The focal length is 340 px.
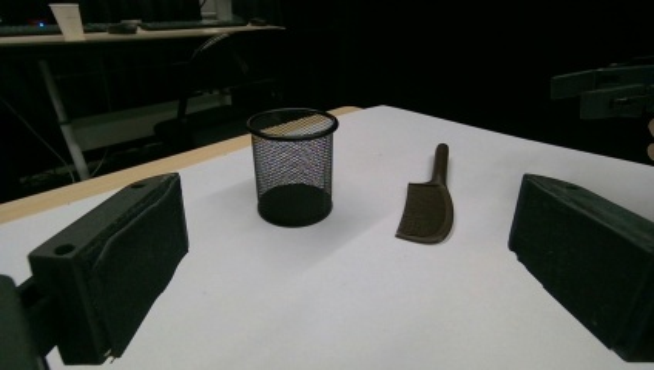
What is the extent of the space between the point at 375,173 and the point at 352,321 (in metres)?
0.243

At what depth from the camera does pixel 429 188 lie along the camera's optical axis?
0.396 meters

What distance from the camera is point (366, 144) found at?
0.543 metres

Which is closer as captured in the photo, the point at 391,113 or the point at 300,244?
the point at 300,244

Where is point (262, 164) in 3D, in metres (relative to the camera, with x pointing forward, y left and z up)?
(0.320, 0.061, 0.020)

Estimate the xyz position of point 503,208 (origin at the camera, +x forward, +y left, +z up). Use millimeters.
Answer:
(377, -200, -27)

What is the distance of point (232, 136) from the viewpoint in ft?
3.834

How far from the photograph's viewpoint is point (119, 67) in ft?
5.585

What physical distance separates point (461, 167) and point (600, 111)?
0.641ft

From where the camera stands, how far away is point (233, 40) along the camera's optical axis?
41.51 inches

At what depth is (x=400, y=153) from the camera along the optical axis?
1.679 ft

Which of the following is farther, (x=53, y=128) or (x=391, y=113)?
(x=53, y=128)

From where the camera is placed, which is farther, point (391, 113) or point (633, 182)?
point (391, 113)

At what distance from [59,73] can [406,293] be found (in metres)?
1.938

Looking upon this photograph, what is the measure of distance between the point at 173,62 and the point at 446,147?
1.848 m

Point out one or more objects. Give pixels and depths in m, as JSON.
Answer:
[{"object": "comb", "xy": [428, 208], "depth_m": 0.364}, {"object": "cup", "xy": [290, 164], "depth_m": 0.309}]

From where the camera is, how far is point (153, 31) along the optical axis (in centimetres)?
115.0

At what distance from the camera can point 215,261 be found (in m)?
0.297
